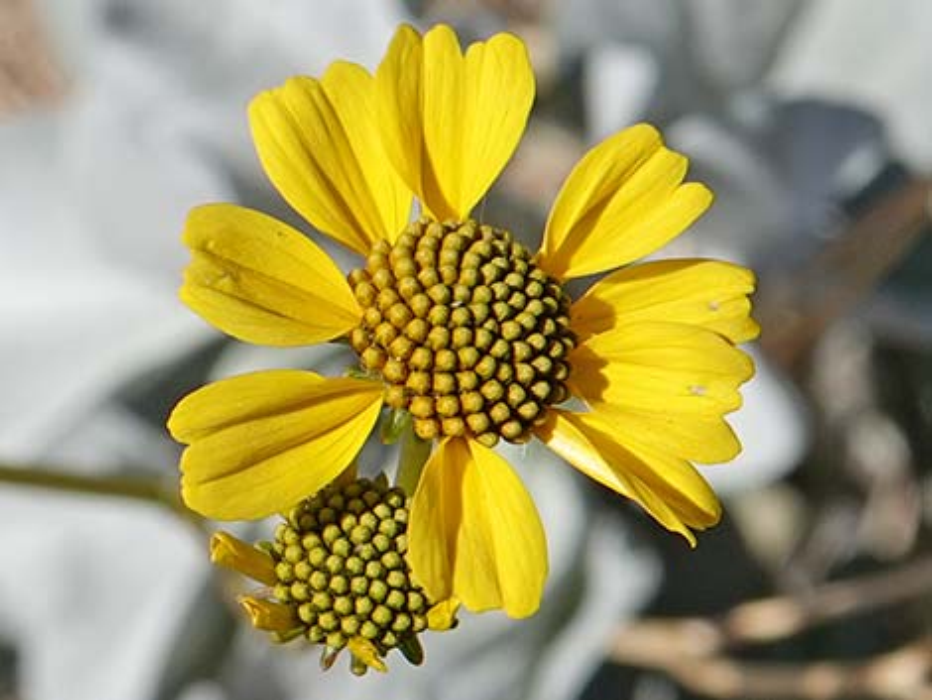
Prompt: Could you check if the flower center disc seen at <463, 330> is closer to the camera than 7 centimetres? True or false?
Response: False.

Prompt: How far back from the lens is the yellow petal seen at <268, 439> (centimeters)?
Response: 11.9

Prompt: Camera-to-surface at <310, 141> range (centimeters)?
Response: 12.6

Prompt: How far does the camera sit from the surface at <375, 344> (centimeters)?
Response: 12.5

Prompt: Find the depth of the surface at <355, 546>. Report lengths in centimeters.
Response: 12.2

Prompt: Give me the depth of the surface at <512, 512>. Report lengths in centimeters.
Response: 12.0

